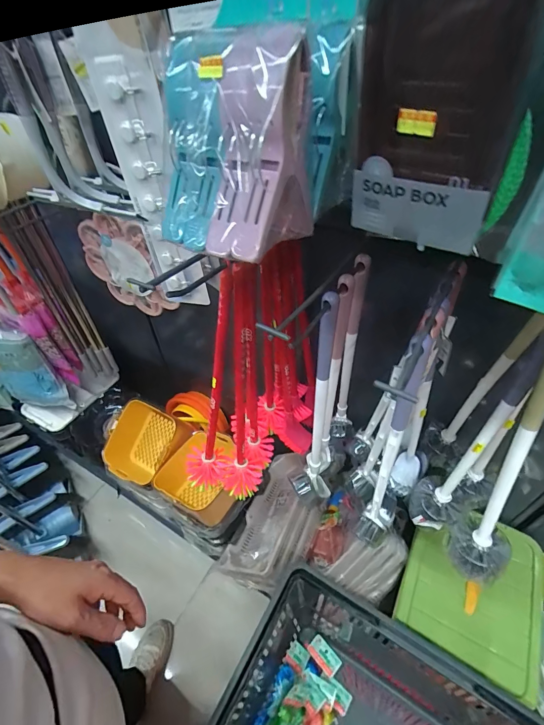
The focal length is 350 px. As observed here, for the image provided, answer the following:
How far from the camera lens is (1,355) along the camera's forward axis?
3.813 feet

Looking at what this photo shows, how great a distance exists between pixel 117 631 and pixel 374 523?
0.447m

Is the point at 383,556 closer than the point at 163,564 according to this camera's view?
Yes

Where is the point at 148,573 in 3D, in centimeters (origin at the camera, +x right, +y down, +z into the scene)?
(-48.8, 83.2, 137.2)

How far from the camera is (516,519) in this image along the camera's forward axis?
33.83 inches

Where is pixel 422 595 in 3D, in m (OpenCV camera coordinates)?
(0.343, 0.529, 0.790)

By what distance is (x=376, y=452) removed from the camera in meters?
0.651

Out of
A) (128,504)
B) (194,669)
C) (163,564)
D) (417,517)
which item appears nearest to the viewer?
(417,517)

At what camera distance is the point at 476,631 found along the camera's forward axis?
2.423 ft

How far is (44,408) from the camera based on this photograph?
4.306 feet

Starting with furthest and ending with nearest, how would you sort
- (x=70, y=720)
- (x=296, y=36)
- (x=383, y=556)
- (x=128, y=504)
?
(x=128, y=504), (x=383, y=556), (x=70, y=720), (x=296, y=36)

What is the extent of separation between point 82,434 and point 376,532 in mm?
1135

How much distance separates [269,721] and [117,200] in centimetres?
91.2

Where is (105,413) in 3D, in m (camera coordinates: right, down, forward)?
(-0.647, 0.197, 1.349)

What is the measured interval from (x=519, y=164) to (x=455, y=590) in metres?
0.872

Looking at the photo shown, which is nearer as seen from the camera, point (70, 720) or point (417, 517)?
point (70, 720)

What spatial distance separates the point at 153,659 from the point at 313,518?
664mm

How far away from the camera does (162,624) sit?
115.2cm

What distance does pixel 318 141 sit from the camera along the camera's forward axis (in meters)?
0.304

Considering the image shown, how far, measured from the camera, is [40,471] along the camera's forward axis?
4.556 ft

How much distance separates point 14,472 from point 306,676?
1262 mm

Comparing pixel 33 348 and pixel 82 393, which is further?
pixel 82 393

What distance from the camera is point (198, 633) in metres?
1.286
